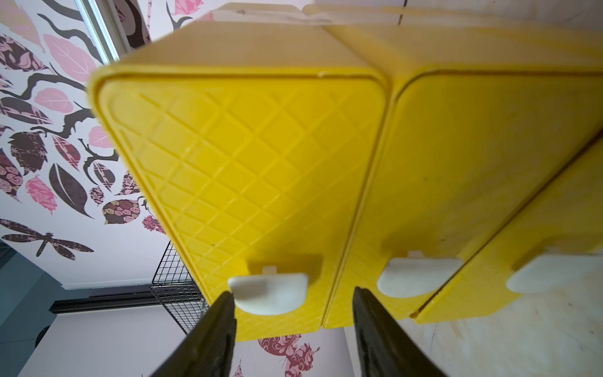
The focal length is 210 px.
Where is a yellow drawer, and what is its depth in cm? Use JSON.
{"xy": [239, 112], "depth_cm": 5.4}
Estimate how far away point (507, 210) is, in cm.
8.8
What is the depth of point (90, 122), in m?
0.401
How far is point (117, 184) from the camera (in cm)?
49.3
